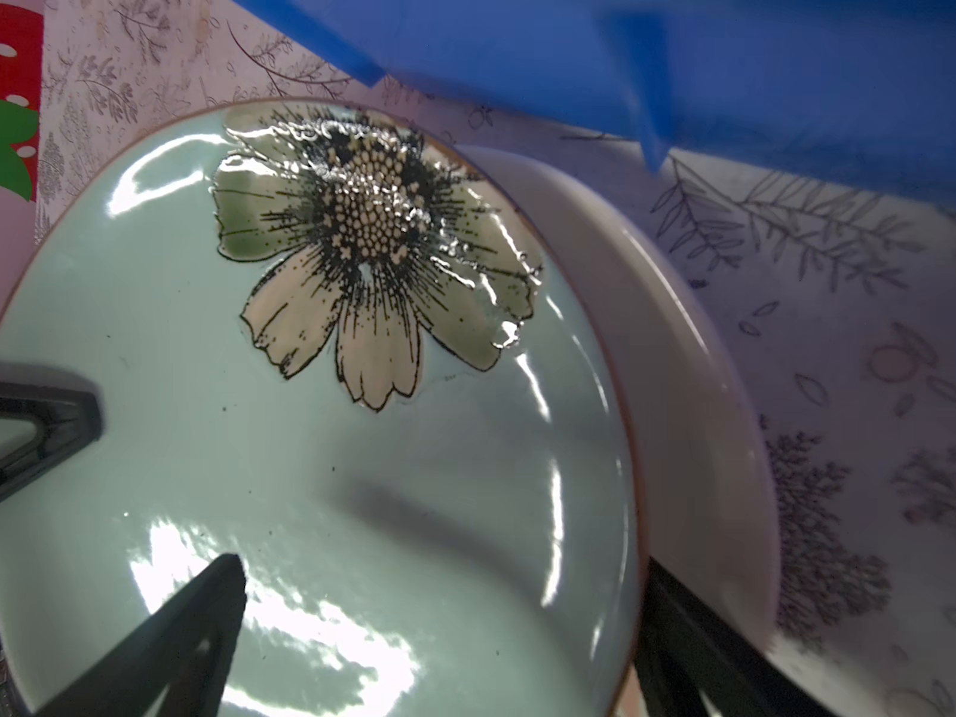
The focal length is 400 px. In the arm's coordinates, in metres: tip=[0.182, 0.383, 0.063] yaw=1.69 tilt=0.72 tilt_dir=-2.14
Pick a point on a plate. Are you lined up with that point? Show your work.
Plate: pixel (309, 307)
Spot straight below the gripper: (468, 543)
Error right in the image ~ -0.047 m
Error up in the image ~ 0.062 m
Image right, in the arm's axes = (cos(yaw), sin(yaw)) = (cos(1.69), sin(1.69)) = (-0.119, 0.993)
Image up, in the arm's axes = (-sin(yaw), cos(yaw)) = (-0.993, -0.119)
Move = error right * image right + error up * image up = -0.047 * (-0.119, 0.993) + 0.062 * (-0.993, -0.119) = (-0.056, -0.054) m
Target = tip + move = (0.182, 0.383) + (-0.056, -0.054) = (0.126, 0.329) m
Distance to move = sqrt((-0.056)**2 + (-0.054)**2) = 0.078 m
Lined up (within 0.02 m)? 0.078 >= 0.02, so no
